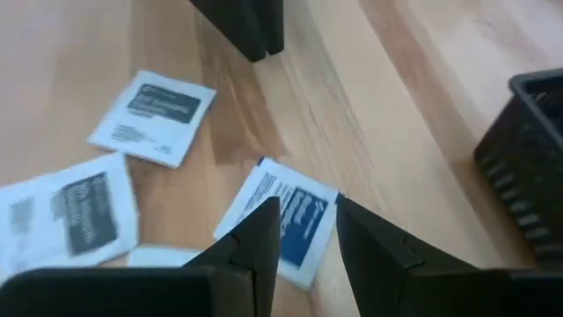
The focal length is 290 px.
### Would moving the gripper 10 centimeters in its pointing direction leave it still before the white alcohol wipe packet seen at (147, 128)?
No.

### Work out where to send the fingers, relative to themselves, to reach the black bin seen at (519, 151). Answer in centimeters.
10 to the right, then 1 up, then 3 forward

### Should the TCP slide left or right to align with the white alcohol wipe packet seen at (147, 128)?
left

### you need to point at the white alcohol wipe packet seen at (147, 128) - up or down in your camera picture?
up

